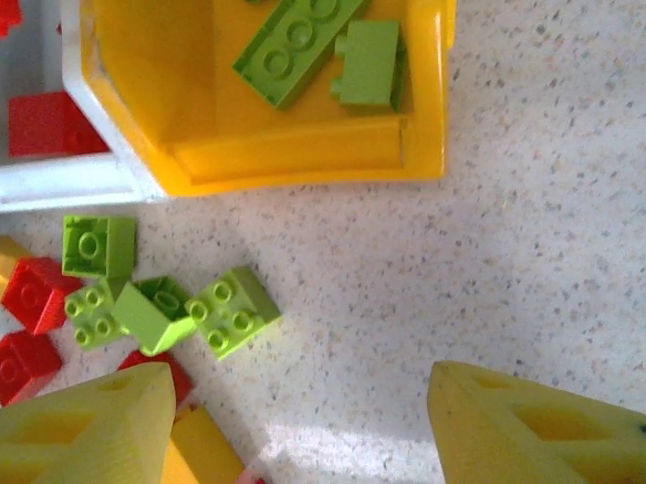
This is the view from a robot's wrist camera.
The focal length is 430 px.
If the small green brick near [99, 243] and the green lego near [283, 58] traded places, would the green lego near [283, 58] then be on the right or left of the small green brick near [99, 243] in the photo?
Left.
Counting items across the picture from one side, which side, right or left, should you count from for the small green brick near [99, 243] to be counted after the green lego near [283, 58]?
Right.
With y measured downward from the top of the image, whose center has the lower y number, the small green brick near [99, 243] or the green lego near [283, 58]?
The green lego.
